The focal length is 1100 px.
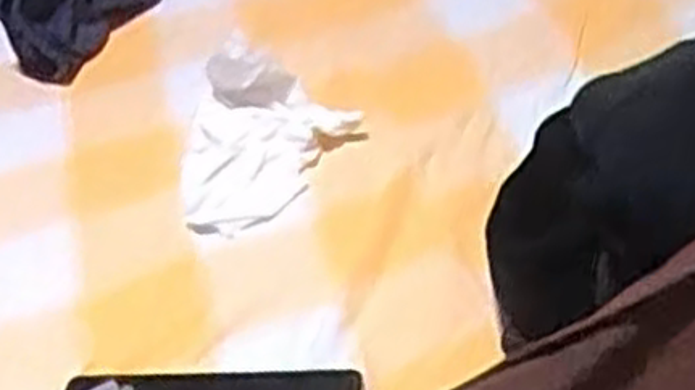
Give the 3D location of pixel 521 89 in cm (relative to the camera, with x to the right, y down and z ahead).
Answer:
(12.2, -7.4, 76.2)

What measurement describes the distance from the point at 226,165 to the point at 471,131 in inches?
6.87

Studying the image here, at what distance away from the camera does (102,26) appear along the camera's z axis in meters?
0.940

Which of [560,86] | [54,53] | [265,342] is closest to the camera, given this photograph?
[265,342]

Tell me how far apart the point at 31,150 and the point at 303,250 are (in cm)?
25.6

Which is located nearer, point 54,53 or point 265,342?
point 265,342

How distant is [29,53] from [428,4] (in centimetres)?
32.4

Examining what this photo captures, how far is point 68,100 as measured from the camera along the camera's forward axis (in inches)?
34.43

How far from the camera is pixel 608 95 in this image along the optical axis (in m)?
0.483

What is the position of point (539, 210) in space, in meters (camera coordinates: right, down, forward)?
(0.097, 0.008, 0.553)

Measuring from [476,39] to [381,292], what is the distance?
26.6cm

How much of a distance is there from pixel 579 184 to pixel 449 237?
0.491ft

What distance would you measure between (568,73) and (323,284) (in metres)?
0.232

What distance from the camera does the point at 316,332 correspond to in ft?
2.087

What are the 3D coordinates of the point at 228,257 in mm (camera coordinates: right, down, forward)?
(-75, 39, 696)

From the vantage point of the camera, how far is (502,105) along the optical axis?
0.769 meters

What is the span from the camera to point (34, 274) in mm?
719

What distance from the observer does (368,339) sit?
2.052ft

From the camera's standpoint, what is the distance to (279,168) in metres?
0.746

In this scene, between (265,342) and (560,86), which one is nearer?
(265,342)

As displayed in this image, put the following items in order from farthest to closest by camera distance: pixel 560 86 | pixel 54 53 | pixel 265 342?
pixel 54 53 > pixel 560 86 > pixel 265 342

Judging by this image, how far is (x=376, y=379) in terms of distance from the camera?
0.621m
